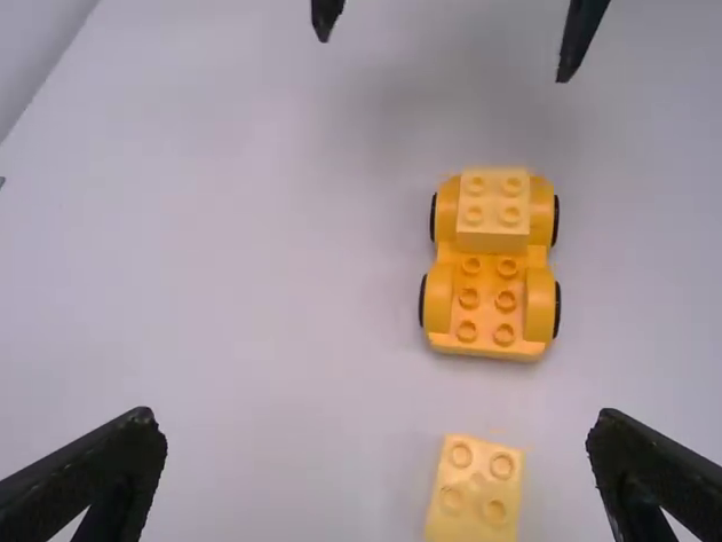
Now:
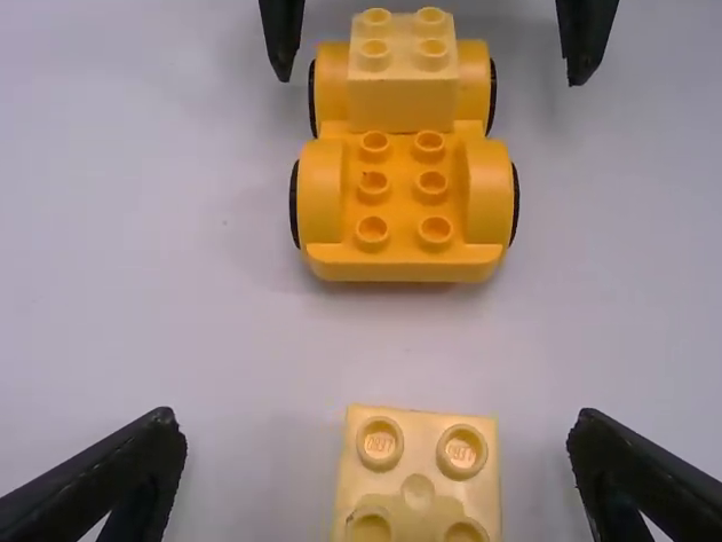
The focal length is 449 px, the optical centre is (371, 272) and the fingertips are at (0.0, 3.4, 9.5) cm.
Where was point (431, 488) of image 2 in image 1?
[484, 481]
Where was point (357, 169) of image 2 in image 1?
[460, 284]
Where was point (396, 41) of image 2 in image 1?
[489, 202]
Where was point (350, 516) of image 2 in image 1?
[443, 487]
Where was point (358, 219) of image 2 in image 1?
[459, 320]
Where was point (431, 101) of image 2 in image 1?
[510, 243]
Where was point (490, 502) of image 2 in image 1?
[514, 493]
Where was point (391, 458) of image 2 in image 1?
[466, 463]
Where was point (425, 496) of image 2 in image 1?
[480, 484]
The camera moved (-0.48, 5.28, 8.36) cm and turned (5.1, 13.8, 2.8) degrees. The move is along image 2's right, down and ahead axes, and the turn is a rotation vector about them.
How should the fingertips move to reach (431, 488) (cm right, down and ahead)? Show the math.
Same point in image 1: (484, 481)
Lens distortion: small
With the camera's turn undone = (484, 481) rotated by (-5.1, -13.8, -2.8) degrees = (387, 520)
Parallax in x = 387 − 431 = -44 px
Pixels from centre = 387 − 371 = 16 px
Depth = (focal length × move right − pixels from centre × move ahead) / parallax = (449 × (-0.48) − 16 × 8.36) / (-44) = (-215.52 − 133.76) / (-44) = -349.28 / (-44) = 7.9 cm
Right of the camera = (x − centre x) × depth / focal length = (431 − 371) × 7.9 / 449 = 1.1 cm
Down from the camera = (y − centre y) × depth / focal length = (488 − 272) × 7.9 / 449 = 3.8 cm
From the fingertips = (right, down, depth) − fingertips = (1.1, 3.8, 7.9) − (0.0, 3.4, 9.5) = (1.1, 0.4, -1.6) cm
Between the fingers? yes
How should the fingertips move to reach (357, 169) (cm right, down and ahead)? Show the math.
Same point in image 1: (460, 284)
Lens distortion: small
With the camera's turn undone = (460, 284) rotated by (-5.1, -13.8, -2.8) degrees = (352, 322)
Parallax in y = 322 − 169 = 153 px
Pixels from centre = 322 − 272 = 50 px
Depth = (focal length × move down − pixels from centre × move ahead) / parallax = (449 × 5.28 − 50 × 8.36) / 153 = (2370.72 − 418) / 153 = 1952.72 / 153 = 12.8 cm
Right of the camera = (x − centre x) × depth / focal length = (357 − 371) × 12.8 / 449 = -0.4 cm
Down from the camera = (y − centre y) × depth / focal length = (169 − 272) × 12.8 / 449 = -2.9 cm
From the fingertips = (right, down, depth) − fingertips = (-0.4, -2.9, 12.8) − (0.0, 3.4, 9.5) = (-0.4, -6.3, 3.3) cm
Between the fingers? no
